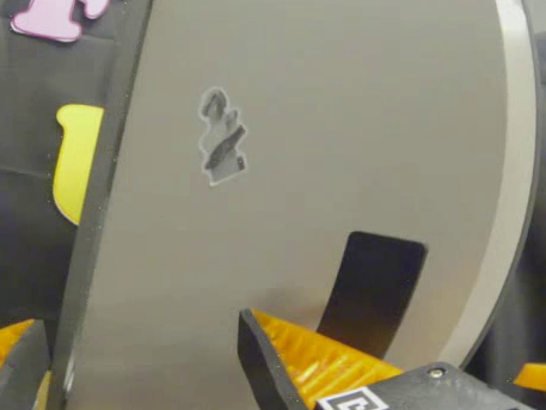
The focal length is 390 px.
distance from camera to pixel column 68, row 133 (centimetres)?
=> Its depth is about 79 centimetres.
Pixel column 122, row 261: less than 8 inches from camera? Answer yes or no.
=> No
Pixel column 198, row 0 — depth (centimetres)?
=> I'd say 25 centimetres.
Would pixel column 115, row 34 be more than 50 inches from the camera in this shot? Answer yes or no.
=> No
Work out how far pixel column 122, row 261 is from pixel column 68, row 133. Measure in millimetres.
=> About 675 millimetres apart.
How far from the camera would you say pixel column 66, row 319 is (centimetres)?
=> It's about 29 centimetres away.
